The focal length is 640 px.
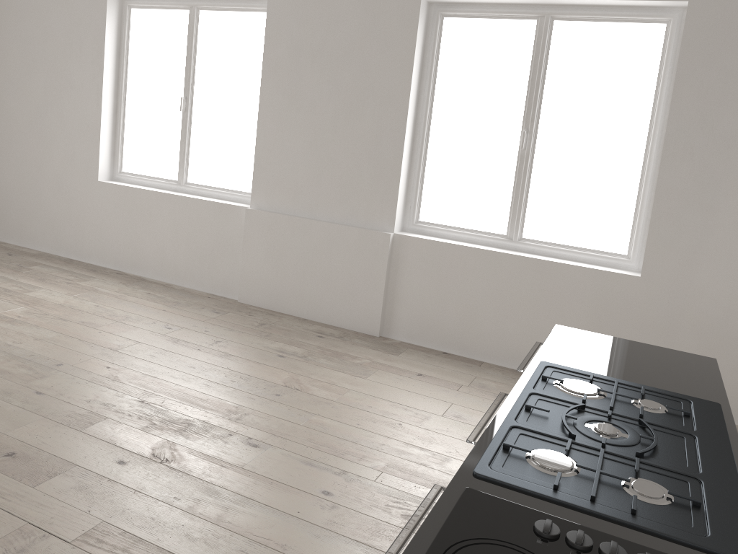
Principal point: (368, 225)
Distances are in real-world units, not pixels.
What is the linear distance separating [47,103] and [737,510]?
264 inches

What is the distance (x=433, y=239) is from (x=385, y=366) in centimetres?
103

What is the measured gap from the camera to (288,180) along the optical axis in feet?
17.4

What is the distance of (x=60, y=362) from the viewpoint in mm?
3835

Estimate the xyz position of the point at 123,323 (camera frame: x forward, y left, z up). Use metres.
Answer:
(4.65, 1.79, -0.71)

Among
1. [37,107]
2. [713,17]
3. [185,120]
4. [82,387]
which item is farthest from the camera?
[37,107]

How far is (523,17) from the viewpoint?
4.58 meters

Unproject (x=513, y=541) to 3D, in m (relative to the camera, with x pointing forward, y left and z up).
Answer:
(1.09, -0.25, -0.54)

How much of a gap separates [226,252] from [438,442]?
2932 millimetres

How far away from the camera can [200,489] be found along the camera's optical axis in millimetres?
2692

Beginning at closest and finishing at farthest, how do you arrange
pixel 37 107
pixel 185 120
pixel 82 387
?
1. pixel 82 387
2. pixel 185 120
3. pixel 37 107

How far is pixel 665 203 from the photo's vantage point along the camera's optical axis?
413cm

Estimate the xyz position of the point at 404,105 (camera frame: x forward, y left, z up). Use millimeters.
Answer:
(4818, -270, 909)

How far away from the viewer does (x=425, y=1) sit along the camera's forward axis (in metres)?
4.78

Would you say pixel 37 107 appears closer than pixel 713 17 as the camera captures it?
No

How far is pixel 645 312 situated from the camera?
13.9ft

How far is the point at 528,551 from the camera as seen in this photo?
1.07 metres

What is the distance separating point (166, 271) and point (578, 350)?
14.8 ft

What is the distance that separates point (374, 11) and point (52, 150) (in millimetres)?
3691

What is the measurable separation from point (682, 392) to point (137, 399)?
2715mm

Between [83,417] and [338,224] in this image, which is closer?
[83,417]

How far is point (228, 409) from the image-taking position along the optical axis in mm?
3466

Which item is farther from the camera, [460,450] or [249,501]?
[460,450]
